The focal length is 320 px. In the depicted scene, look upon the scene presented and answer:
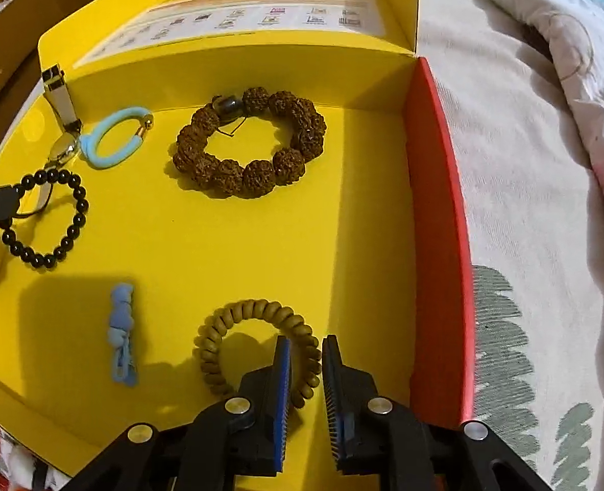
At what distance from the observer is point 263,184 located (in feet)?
0.55

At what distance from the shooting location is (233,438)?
0.220 ft

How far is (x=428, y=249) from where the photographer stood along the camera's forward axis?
0.14 meters

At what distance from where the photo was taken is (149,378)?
13.7 cm

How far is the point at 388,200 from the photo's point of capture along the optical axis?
178 millimetres

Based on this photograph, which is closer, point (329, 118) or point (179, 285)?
point (179, 285)

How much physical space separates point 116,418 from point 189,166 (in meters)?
0.15

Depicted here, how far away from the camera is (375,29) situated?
0.19m

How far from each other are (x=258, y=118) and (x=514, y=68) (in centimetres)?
27.1

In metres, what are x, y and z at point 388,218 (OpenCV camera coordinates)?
(0.048, -0.015, 0.172)

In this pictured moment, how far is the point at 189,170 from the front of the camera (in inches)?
7.15

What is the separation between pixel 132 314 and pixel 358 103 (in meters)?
0.20

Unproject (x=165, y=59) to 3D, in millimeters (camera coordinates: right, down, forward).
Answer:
(-99, -139, 188)

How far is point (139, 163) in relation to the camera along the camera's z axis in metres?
0.20

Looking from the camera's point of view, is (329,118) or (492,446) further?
(329,118)

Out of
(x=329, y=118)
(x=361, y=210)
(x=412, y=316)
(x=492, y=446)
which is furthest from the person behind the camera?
(x=329, y=118)

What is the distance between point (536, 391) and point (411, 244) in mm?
118

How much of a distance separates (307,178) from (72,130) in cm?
23.3

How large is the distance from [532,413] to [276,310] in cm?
15.8

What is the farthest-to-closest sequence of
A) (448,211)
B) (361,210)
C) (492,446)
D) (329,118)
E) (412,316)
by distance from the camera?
(329,118), (361,210), (412,316), (448,211), (492,446)

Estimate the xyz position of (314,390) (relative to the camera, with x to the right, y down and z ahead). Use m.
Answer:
(0.006, 0.066, 0.133)

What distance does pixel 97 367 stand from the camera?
140 millimetres

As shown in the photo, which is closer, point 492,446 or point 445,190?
point 492,446
